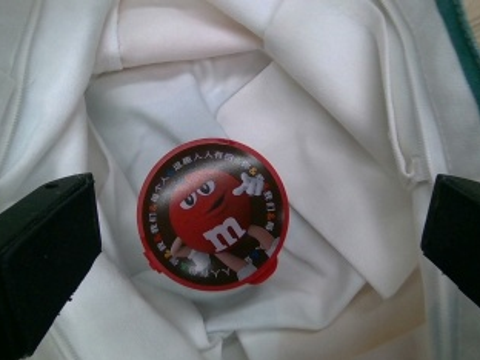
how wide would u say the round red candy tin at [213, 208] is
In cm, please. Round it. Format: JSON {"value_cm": 6}
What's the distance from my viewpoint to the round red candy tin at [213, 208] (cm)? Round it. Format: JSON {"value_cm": 14}
